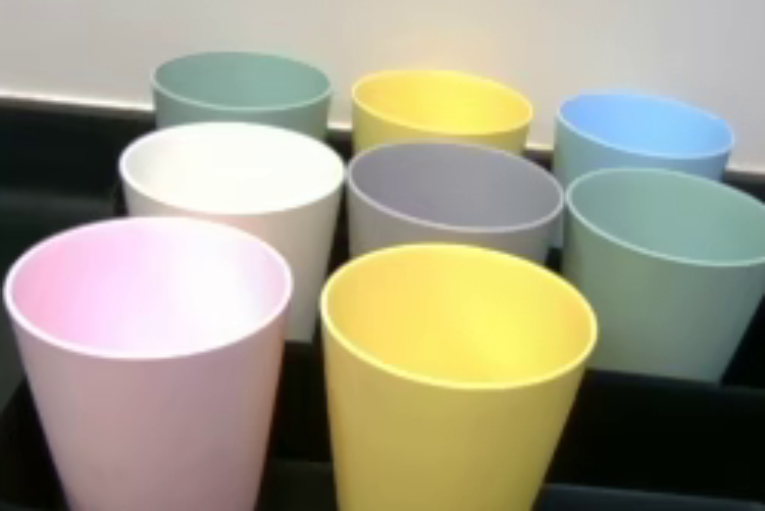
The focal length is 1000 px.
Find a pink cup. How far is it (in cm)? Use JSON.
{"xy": [142, 298], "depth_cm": 29.4}
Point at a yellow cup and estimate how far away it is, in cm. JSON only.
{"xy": [454, 325], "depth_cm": 30.3}
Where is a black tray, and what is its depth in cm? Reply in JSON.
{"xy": [714, 494], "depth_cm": 34.3}
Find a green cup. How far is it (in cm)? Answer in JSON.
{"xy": [653, 264], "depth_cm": 31.0}
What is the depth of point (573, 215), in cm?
33.0
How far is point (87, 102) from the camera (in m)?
0.471
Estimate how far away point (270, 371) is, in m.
0.267
